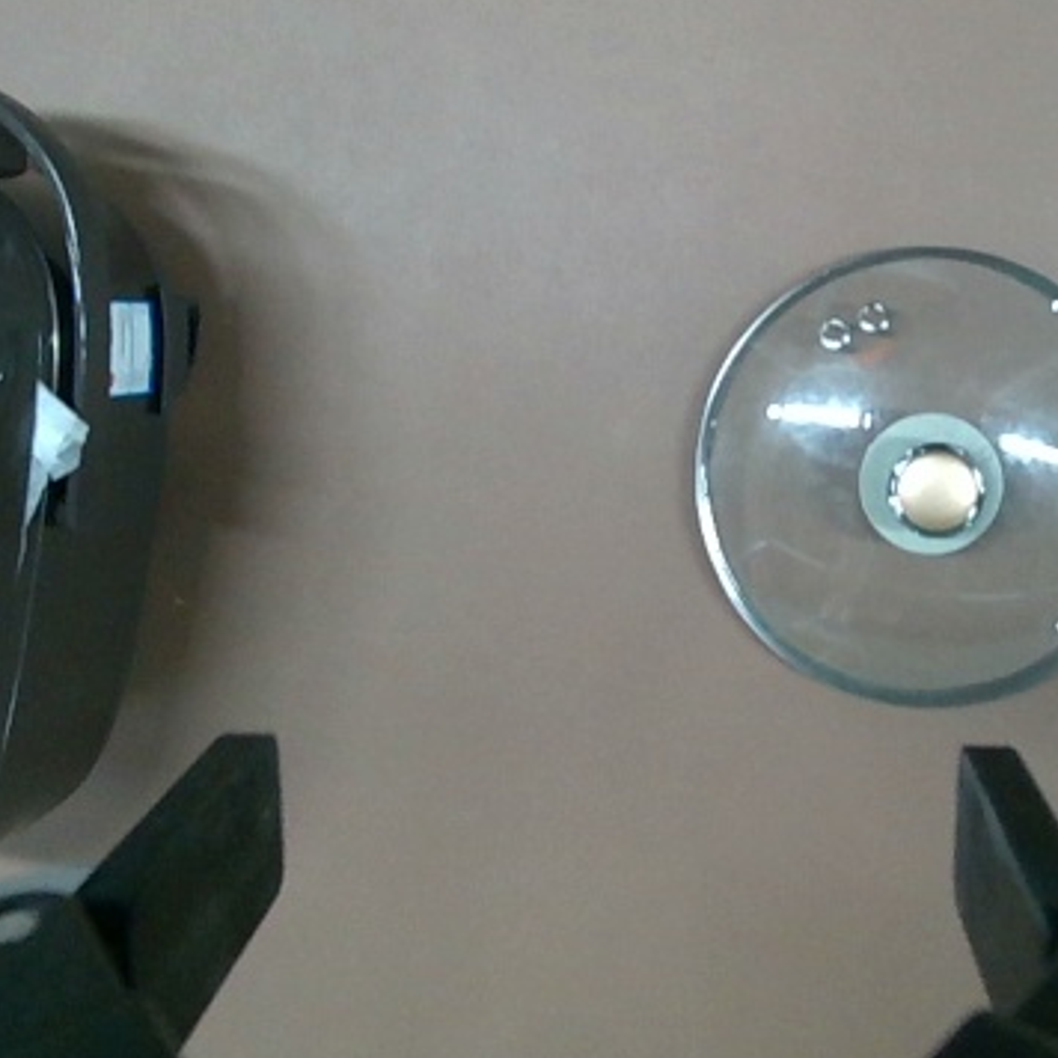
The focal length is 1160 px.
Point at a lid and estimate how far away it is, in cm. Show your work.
Location: (931, 450)
Edges: (930, 248), (930, 702)
Apparent span = 702 - 248 = 454 px
Real span: about 23.9 cm
Depth = focal length * real span / apparent span = 1160 * 23.9 / 454 = 61.1 cm
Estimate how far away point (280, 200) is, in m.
0.626
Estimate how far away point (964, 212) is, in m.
0.598
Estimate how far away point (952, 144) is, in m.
0.597
